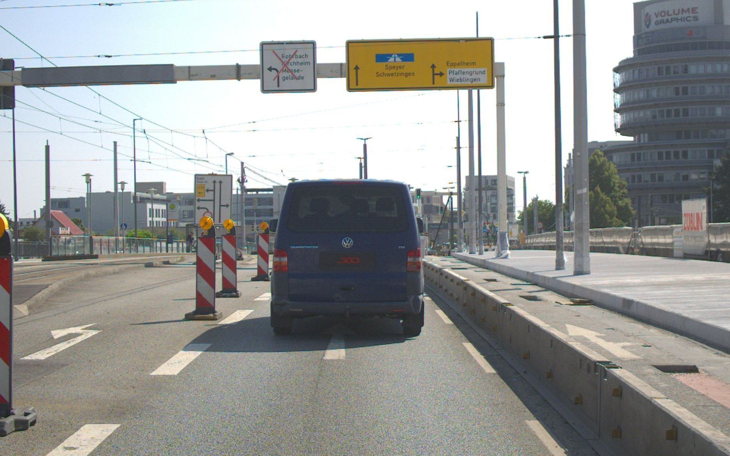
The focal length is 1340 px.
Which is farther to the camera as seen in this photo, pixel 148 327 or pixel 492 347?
pixel 148 327

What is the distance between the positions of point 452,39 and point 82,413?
4370 centimetres

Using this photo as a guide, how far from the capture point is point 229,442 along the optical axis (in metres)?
8.81

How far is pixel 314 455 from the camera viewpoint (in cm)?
841

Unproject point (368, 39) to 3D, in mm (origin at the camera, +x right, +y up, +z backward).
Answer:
(118, 7358, -52687)

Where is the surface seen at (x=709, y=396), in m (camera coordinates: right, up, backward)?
(2.89, -1.40, -11.26)

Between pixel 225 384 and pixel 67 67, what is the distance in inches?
1704

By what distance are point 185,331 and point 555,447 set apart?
9.13 metres

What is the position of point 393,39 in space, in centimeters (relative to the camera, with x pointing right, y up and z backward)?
(111, 734, -5263)

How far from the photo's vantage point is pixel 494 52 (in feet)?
172

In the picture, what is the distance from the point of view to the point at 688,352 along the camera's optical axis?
15.6 metres

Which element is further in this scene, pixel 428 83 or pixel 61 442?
pixel 428 83

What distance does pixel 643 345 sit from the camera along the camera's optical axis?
1558 centimetres

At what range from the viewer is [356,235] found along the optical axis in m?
15.4

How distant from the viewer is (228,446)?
343 inches

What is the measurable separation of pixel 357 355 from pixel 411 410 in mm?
3871

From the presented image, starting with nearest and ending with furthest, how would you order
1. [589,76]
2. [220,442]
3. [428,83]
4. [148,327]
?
[220,442]
[148,327]
[589,76]
[428,83]

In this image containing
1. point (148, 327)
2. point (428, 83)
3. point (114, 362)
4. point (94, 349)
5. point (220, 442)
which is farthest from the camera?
point (428, 83)

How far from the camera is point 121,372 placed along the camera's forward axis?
12.7 metres

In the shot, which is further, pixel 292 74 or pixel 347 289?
pixel 292 74

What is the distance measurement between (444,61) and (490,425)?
43723mm

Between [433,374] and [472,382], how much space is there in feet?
2.67

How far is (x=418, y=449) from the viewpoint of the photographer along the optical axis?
8670 millimetres
